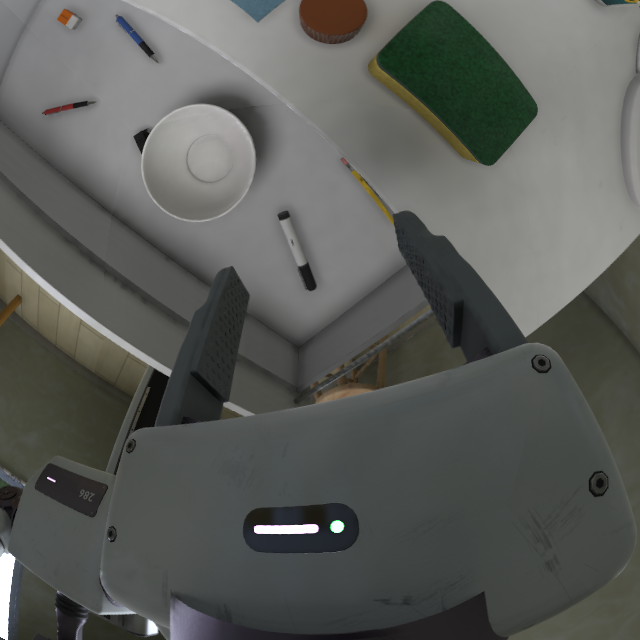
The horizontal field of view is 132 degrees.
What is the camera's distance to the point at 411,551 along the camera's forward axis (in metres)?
0.027

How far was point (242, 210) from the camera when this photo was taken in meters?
0.371

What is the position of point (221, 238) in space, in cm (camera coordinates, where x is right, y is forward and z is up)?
(-15.2, 39.7, 12.6)

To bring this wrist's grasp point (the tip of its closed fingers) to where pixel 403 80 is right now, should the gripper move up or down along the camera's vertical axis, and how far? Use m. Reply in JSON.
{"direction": "up", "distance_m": 0.089}

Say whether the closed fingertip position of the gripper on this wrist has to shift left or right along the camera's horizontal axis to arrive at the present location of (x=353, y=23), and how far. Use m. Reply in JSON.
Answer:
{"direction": "right", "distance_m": 0.020}

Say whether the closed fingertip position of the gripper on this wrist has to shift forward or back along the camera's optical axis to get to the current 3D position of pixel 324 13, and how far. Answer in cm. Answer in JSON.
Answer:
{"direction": "back", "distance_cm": 6.0}

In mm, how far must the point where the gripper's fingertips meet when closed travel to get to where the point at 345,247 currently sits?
288

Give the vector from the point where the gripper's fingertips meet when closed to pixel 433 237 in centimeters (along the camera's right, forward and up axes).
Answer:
(4.7, -4.4, -0.3)

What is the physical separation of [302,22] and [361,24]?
1.30 inches

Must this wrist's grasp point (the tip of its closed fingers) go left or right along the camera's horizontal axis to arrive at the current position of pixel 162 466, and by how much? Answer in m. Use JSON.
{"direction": "left", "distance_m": 0.032}

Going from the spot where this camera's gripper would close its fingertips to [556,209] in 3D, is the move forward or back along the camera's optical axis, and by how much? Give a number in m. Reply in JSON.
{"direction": "forward", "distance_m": 0.028}

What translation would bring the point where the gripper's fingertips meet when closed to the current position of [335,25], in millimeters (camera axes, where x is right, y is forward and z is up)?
(11, -54, 123)

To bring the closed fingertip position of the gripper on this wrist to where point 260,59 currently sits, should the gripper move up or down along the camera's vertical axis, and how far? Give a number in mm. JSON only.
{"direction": "up", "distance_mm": 122}

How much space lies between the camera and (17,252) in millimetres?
192

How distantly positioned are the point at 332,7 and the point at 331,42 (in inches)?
1.00

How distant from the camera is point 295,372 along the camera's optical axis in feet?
1.621

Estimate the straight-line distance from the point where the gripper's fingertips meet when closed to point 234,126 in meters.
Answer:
0.256

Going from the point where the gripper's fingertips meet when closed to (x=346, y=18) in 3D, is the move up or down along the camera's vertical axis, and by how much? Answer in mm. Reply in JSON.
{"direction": "up", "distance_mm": 127}

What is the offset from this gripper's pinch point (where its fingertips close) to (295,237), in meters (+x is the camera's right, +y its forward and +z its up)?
(-0.033, 0.246, 0.084)

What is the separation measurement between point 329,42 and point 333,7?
0.025 meters
